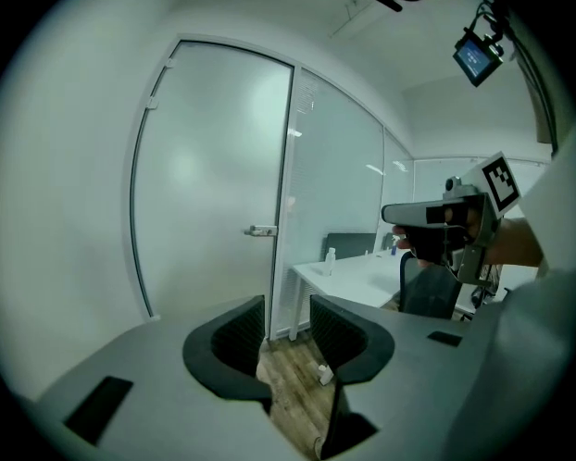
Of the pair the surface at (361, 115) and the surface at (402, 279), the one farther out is the surface at (361, 115).
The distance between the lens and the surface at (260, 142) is 78.2 cm.
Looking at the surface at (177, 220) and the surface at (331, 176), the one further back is the surface at (331, 176).
